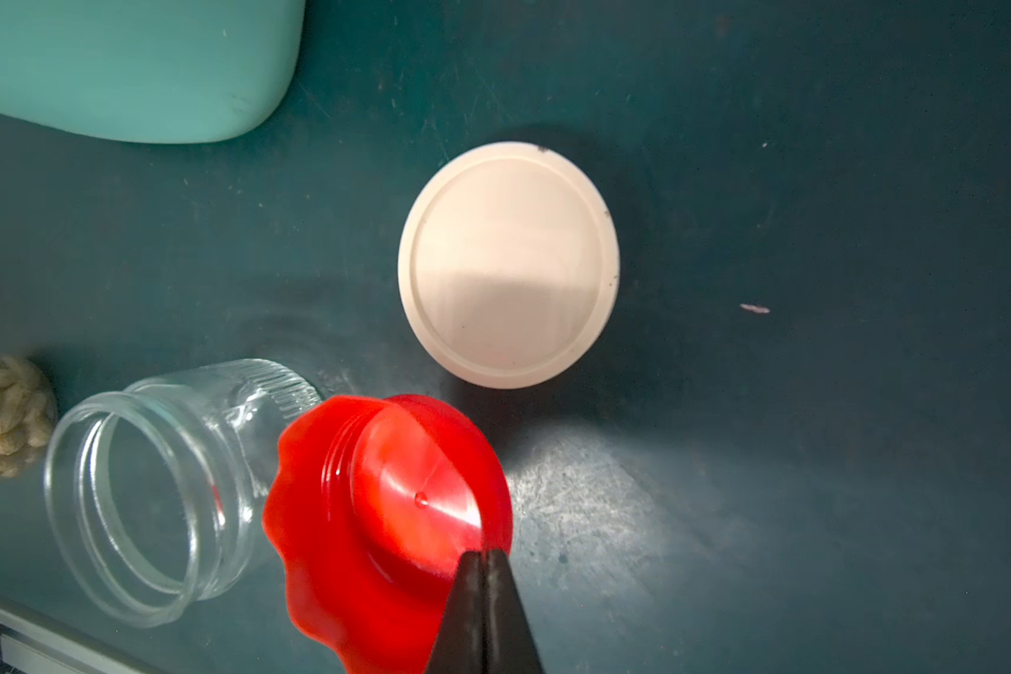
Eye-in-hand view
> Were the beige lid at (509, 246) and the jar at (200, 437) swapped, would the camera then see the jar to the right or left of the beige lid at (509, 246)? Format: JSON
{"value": "right"}
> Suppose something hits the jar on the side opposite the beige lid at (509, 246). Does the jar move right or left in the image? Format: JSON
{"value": "right"}
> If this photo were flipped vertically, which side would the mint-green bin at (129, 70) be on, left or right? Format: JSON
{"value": "left"}
